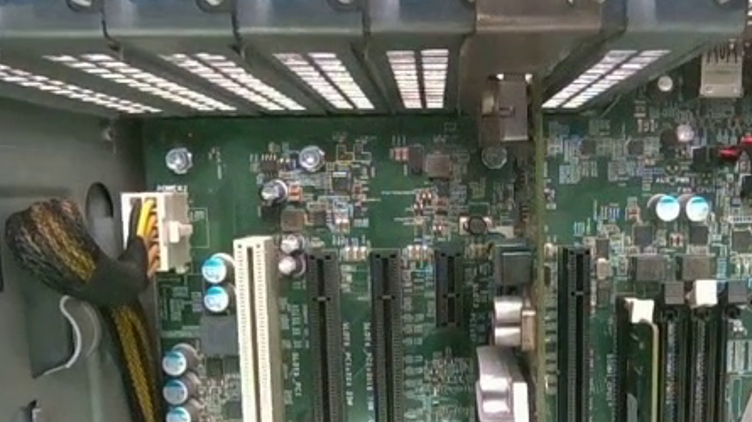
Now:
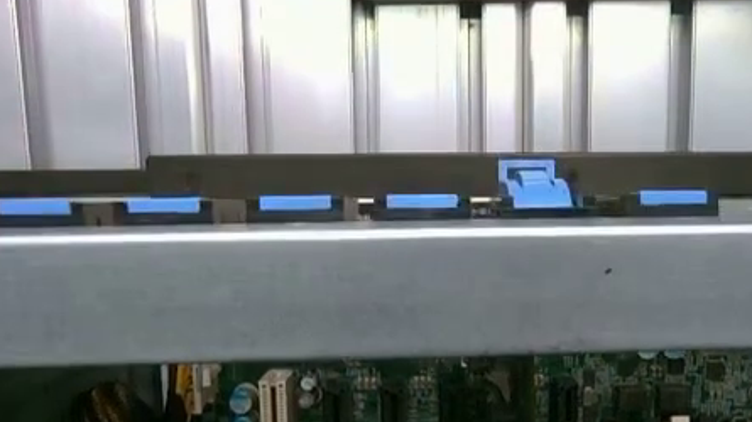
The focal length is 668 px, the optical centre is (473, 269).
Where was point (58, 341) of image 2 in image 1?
moved
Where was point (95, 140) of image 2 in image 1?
out of view
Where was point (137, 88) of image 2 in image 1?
out of view
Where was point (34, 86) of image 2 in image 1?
out of view
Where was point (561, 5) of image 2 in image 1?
out of view
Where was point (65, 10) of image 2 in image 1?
out of view
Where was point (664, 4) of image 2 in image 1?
out of view
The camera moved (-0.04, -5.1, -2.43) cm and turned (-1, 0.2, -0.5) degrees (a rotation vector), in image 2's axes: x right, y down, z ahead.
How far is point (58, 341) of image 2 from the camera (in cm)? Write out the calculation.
Match in image 1: it moved, so can't triangulate
Estimated depth ≈ 8.5 cm
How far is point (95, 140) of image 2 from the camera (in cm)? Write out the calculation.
Match in image 1: out of view, so can't triangulate
Estimated depth ≈ 24.6 cm
